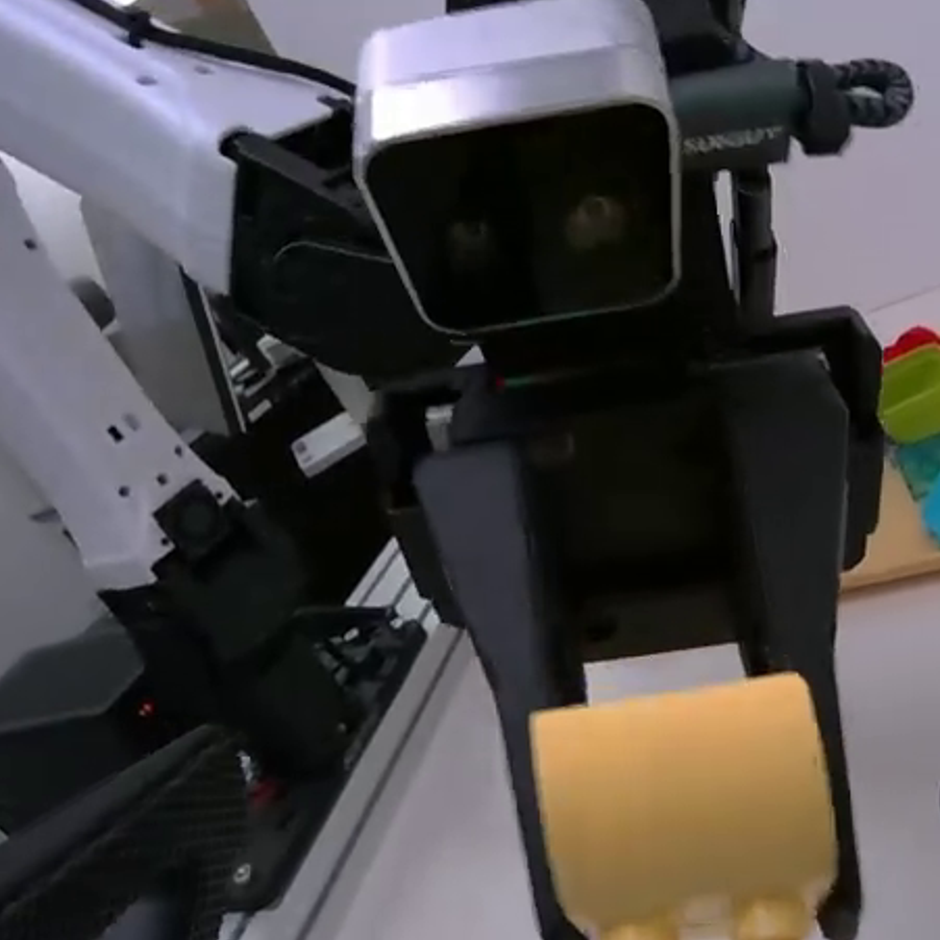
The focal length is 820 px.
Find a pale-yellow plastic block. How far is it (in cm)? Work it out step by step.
Position in the image: (688, 811)
Edges: (546, 852), (831, 807)
Apparent size = sqrt((831 - 546)^2 + (852 - 807)^2) = 289 px
True size: about 3.3 cm
Distance = focal length * true size / apparent size = 820 * 3.3 / 289 = 9.4 cm
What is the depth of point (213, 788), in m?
0.088
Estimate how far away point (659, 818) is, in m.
0.093
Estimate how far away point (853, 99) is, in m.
0.125
